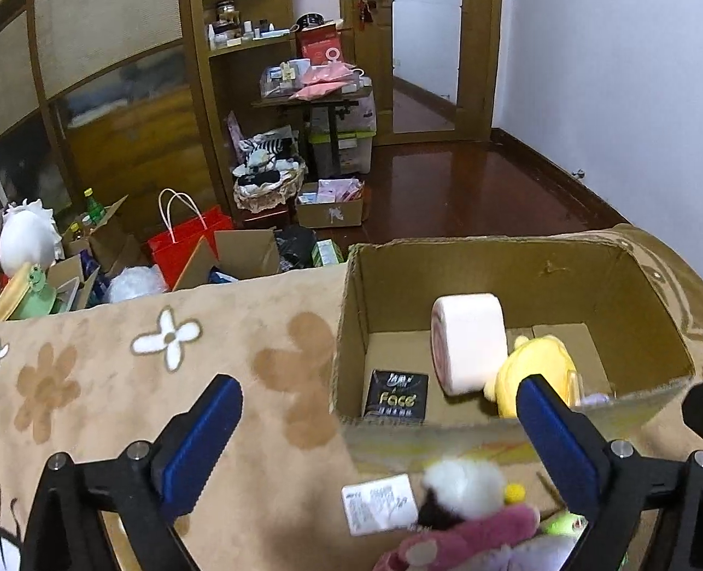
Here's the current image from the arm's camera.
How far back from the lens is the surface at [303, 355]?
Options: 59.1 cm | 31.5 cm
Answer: 31.5 cm
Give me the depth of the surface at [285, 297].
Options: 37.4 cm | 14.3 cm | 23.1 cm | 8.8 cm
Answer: 37.4 cm
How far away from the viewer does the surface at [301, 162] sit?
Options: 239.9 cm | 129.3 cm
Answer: 129.3 cm
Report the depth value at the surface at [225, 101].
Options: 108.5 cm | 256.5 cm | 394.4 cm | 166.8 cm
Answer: 108.5 cm
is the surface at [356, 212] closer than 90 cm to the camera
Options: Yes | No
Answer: No
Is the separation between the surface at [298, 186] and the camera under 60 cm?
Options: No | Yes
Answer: No
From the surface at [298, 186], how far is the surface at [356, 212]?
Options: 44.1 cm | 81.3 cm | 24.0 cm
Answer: 24.0 cm
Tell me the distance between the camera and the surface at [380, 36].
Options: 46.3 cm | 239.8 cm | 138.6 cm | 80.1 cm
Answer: 138.6 cm
